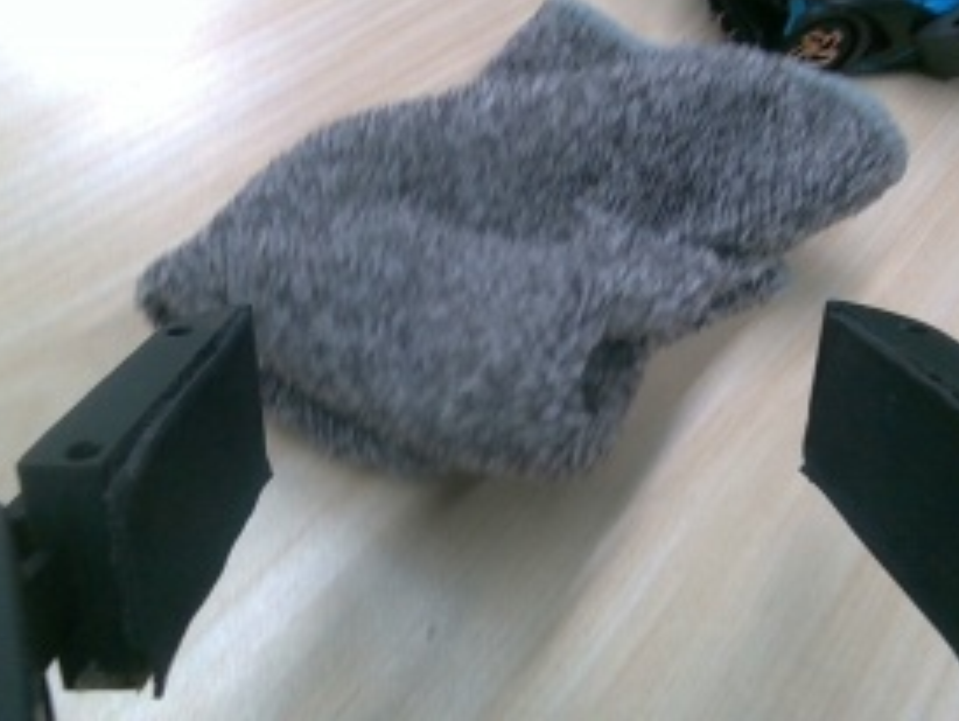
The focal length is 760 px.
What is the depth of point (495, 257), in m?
0.13
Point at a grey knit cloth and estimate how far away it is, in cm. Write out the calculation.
Location: (516, 225)
Endpoints: (305, 428), (708, 50)
Size in pixels = √((708 − 305)² + (428 − 50)²) = 553 px
Physical size ≈ 11.8 cm
Depth = focal length × physical size / size in pixels = 760 × 11.8 / 553 = 16.2 cm
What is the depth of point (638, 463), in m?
0.17
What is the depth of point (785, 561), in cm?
15.5
